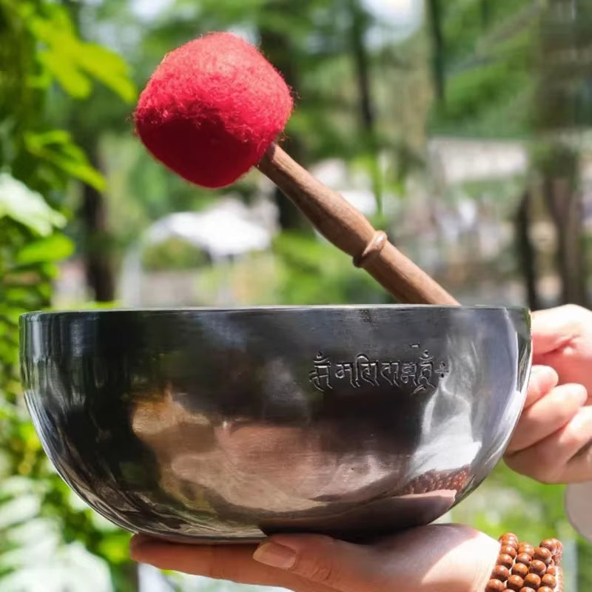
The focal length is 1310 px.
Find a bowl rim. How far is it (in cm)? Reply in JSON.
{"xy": [253, 307], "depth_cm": 50.6}
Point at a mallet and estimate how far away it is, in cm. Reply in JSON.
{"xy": [241, 135], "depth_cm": 54.1}
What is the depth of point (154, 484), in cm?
51.7
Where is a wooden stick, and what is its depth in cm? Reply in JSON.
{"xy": [352, 231], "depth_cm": 58.4}
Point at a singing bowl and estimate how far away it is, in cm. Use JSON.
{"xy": [276, 412], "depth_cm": 50.0}
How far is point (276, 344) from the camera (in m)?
0.50
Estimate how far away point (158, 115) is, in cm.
54.7
